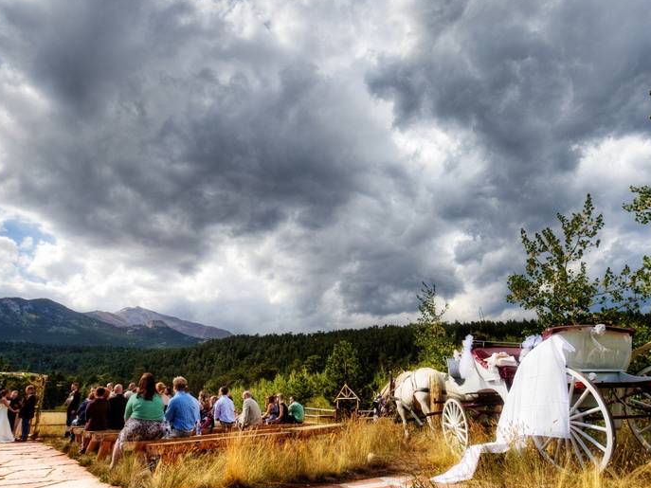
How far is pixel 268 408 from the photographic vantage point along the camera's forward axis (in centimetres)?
1308

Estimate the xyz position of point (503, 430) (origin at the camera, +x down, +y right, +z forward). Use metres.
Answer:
(2.13, 2.01, 4.92)

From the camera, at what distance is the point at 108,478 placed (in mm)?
5746

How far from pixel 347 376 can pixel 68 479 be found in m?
26.1

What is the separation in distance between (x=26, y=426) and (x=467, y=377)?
46.1 ft

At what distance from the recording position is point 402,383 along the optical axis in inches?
412

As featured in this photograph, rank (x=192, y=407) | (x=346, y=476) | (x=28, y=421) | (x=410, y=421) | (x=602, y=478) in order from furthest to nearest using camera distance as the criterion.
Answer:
1. (x=28, y=421)
2. (x=410, y=421)
3. (x=192, y=407)
4. (x=346, y=476)
5. (x=602, y=478)

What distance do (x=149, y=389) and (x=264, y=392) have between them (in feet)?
113

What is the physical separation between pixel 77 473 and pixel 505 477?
6278 mm

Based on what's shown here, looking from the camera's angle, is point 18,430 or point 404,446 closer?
point 404,446

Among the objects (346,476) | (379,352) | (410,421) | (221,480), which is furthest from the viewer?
(379,352)

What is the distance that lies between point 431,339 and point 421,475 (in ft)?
42.3

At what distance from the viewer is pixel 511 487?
13.3 feet

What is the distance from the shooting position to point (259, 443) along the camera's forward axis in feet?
19.5

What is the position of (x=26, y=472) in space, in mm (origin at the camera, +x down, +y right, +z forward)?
(3721, -4868, 6710)

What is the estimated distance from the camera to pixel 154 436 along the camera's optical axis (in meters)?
6.52

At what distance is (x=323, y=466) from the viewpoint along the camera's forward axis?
596 centimetres

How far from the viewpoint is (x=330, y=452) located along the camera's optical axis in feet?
21.2

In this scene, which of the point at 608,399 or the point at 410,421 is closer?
the point at 608,399

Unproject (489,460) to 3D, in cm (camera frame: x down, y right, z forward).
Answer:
(245, 184, 486)

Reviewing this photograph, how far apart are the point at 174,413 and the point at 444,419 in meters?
4.67

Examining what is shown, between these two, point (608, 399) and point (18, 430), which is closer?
point (608, 399)

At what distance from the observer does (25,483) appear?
5.66m
